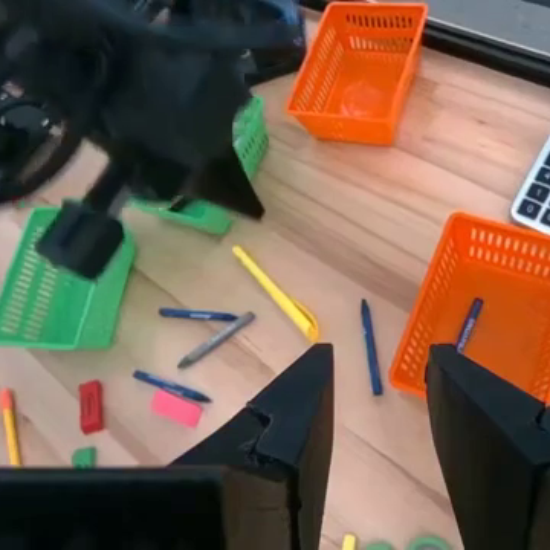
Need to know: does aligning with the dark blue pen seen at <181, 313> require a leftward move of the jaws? Yes.
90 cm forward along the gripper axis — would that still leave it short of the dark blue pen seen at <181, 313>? No.
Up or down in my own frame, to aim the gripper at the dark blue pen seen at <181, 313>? Down.
